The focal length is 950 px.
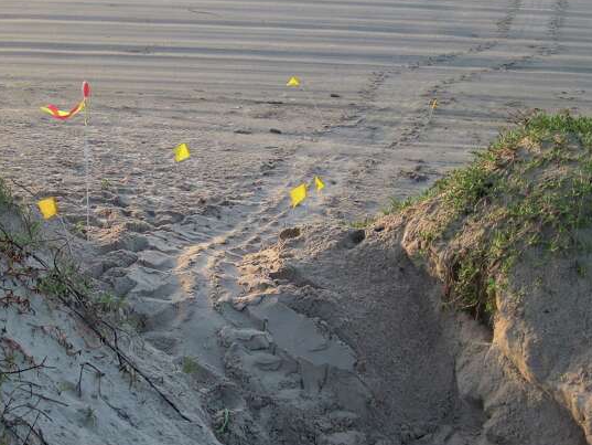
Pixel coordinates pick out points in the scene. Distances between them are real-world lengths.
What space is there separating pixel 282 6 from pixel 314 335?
25.7 ft

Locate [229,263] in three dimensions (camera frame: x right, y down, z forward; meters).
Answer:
(-0.40, 0.24, 5.67)

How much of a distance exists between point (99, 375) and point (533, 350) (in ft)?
6.43

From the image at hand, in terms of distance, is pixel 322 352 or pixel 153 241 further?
pixel 153 241

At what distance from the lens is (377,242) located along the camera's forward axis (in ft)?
17.7

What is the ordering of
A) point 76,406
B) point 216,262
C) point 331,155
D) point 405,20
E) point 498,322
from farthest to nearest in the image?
point 405,20 > point 331,155 > point 216,262 > point 498,322 > point 76,406

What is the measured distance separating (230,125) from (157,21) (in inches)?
135

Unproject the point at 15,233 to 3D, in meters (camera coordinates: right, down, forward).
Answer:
(-1.51, 0.06, 5.07)

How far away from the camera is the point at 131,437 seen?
395 cm

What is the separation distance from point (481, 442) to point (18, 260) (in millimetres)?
2365

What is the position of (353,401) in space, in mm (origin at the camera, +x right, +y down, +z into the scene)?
(287, 897, 4794)

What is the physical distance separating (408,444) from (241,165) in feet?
10.8

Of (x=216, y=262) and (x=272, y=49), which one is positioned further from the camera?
(x=272, y=49)

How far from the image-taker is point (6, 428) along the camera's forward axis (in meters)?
3.51

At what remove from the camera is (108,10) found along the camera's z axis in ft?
37.9

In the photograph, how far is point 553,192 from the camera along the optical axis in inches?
183

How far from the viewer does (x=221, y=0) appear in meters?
12.2

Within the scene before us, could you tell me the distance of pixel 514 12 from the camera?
1235cm

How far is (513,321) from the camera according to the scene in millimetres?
4510

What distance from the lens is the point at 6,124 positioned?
7912 millimetres

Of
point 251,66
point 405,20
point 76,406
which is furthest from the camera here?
point 405,20

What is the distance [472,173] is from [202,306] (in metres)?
1.60
